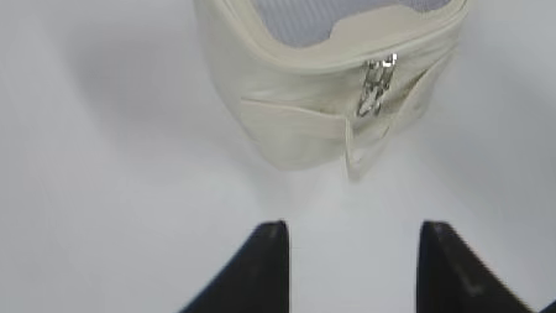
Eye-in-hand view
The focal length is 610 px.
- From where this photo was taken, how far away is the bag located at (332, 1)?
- 40.1 centimeters
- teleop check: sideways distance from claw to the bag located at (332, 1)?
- 0.9 centimeters to the left
